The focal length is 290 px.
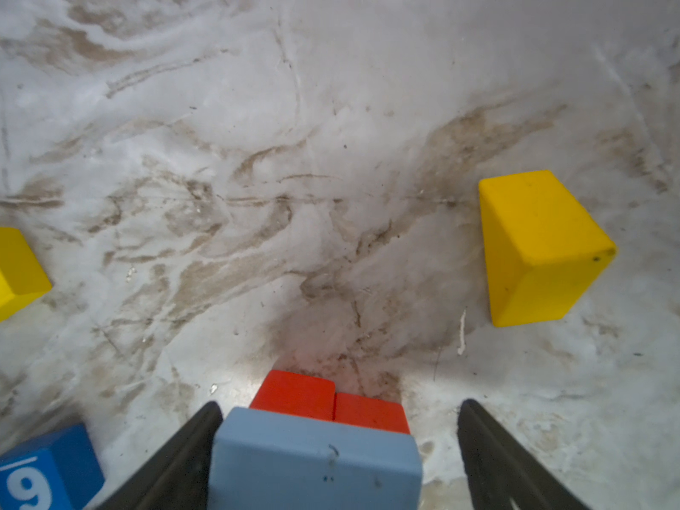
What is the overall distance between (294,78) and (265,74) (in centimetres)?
1.2

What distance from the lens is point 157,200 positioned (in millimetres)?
122

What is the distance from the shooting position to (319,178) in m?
0.12

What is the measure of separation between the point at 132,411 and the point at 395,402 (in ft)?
0.39

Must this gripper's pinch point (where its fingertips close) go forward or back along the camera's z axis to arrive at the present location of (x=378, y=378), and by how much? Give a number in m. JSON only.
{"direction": "forward", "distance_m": 0.030}

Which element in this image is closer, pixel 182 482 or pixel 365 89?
pixel 182 482

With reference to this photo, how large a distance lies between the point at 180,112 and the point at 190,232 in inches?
1.83

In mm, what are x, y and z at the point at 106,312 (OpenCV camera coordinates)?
(-103, 24, 127)

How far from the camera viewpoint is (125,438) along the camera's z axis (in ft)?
0.43

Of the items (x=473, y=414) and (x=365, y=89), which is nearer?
(x=473, y=414)

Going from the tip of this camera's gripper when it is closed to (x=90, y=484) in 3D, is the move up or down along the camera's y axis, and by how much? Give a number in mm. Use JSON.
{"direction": "down", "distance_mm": 45}

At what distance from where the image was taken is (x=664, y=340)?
4.69 inches

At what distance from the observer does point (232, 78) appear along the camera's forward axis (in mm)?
117

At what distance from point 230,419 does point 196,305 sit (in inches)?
2.12

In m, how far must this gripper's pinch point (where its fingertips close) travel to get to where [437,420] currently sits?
0.06

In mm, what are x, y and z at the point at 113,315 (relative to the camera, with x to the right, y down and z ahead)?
(-100, 25, 127)

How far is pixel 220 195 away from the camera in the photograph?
4.76 inches

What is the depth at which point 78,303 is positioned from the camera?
127 millimetres

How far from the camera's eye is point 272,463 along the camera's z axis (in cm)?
8.1

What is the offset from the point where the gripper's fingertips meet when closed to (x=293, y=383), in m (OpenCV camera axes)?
(-0.019, -0.001, 0.021)

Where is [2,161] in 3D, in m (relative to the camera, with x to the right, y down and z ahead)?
(-0.144, -0.038, 0.123)

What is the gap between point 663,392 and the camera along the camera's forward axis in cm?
12.1

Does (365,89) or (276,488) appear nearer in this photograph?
(276,488)

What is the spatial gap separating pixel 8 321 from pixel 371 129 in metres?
0.18

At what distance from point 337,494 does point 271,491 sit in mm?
19
